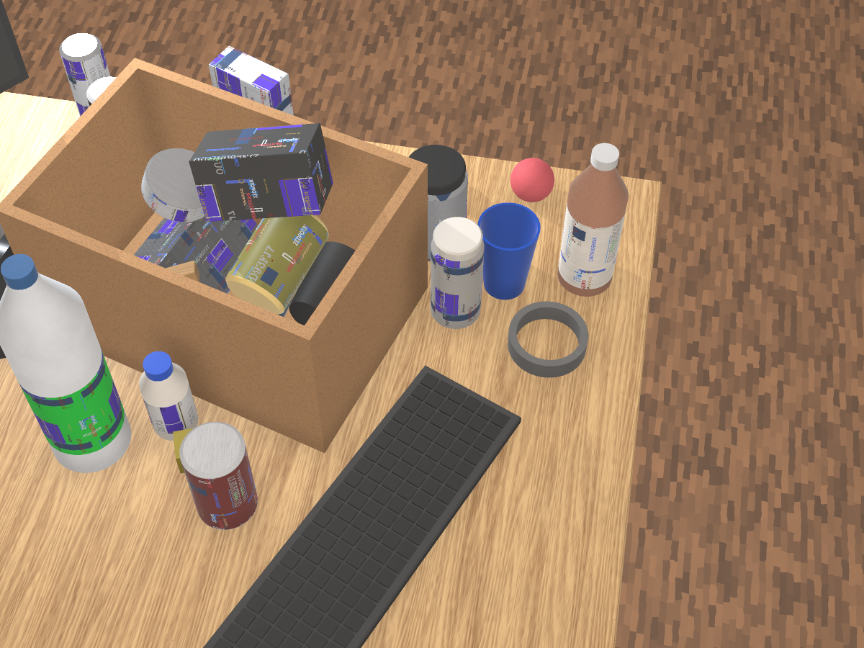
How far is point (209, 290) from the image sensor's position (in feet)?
4.025

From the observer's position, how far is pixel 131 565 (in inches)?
50.79

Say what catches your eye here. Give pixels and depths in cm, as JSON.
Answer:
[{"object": "bottle", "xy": [593, 225], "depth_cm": 139.1}, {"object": "cup", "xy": [507, 233], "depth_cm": 147.8}]

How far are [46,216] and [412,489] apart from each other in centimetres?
50.4

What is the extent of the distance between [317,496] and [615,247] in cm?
45.4

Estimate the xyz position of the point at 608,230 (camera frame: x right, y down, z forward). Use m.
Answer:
(0.201, -0.107, 1.400)

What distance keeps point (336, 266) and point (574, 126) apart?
1.672m

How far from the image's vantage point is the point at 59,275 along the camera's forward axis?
133.7cm

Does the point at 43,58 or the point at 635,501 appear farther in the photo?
the point at 43,58

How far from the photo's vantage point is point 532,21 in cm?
320.4

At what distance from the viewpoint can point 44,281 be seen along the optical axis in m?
1.154

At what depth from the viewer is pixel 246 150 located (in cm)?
130.1

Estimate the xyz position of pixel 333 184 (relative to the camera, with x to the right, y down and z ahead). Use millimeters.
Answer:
(-114, -161, 1412)

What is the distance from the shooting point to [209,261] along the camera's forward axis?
1433mm

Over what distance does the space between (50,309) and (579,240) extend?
1.969 ft

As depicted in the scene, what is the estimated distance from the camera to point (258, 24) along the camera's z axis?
319.3cm

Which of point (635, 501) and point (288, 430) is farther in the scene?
point (635, 501)

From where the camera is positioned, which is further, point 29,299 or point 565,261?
point 565,261
